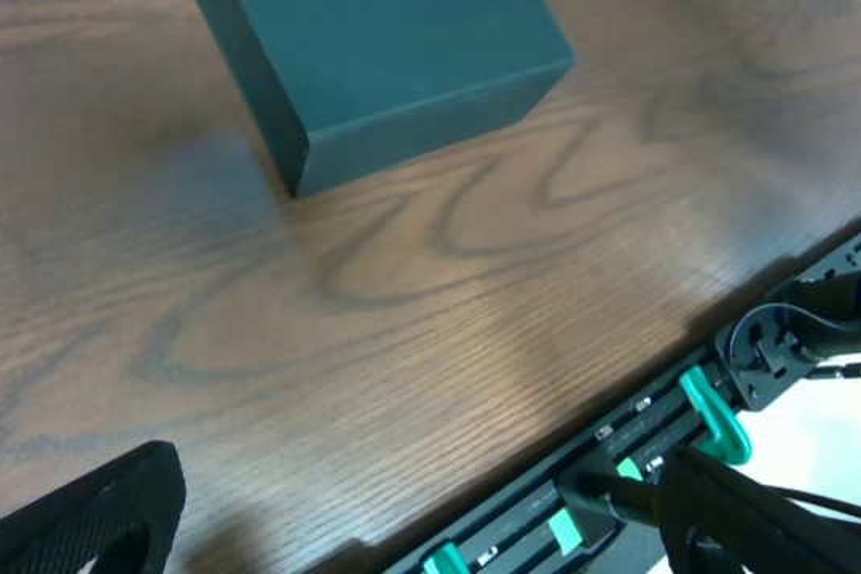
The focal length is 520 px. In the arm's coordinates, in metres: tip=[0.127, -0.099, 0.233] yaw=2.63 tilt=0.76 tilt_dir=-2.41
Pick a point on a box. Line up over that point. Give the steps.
Box: at (377, 78)
Spot straight below the gripper: (295, 434)
Offset right in the image ≈ 0.023 m
Offset up in the image ≈ 0.195 m
Image right, in the arm's axes = (cos(yaw), sin(yaw)) = (cos(2.63), sin(2.63)) = (-0.872, 0.490)
Image up, in the arm's axes = (-sin(yaw), cos(yaw)) = (-0.490, -0.872)
Move = offset right × image right + offset up × image up = 0.023 × (-0.872, 0.490) + 0.195 × (-0.490, -0.872) = (-0.116, -0.159) m
New position = tip + move = (0.127, -0.099) + (-0.116, -0.159) = (0.011, -0.258) m
Distance to move = √((-0.116)² + (-0.159)²) = 0.197 m
Lined up before the move (within 0.02 m)? 0.197 ≥ 0.02, so no
